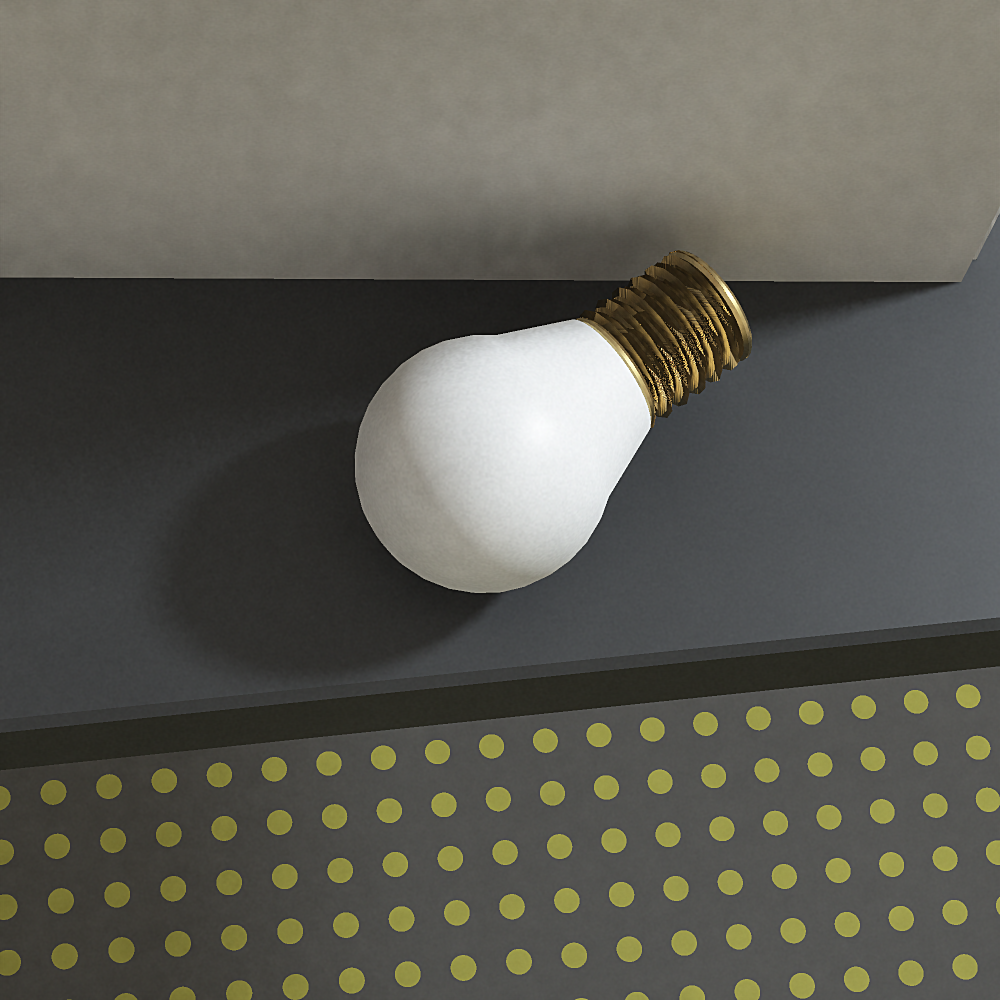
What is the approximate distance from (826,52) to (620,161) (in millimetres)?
51

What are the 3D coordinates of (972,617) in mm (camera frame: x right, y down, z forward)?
(92, 23, 524)

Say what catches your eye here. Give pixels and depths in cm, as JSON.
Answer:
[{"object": "bulb", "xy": [536, 426], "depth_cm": 48.2}]

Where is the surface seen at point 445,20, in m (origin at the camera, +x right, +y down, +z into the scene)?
(-0.009, -0.080, 0.449)

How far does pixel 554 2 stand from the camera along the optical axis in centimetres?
44.4

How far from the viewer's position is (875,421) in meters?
0.537

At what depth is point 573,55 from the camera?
1.511ft

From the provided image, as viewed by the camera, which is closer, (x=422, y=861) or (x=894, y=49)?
(x=894, y=49)

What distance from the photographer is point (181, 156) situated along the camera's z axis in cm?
49.1

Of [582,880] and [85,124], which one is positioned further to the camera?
[582,880]

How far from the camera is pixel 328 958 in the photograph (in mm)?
1363

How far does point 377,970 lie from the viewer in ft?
4.470

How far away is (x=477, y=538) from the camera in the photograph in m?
0.483

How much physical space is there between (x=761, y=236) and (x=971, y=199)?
0.136 feet

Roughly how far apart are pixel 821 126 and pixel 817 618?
0.319ft

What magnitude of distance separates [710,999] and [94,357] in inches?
35.46

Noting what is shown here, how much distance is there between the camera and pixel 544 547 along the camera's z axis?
488 mm

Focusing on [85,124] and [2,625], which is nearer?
[85,124]
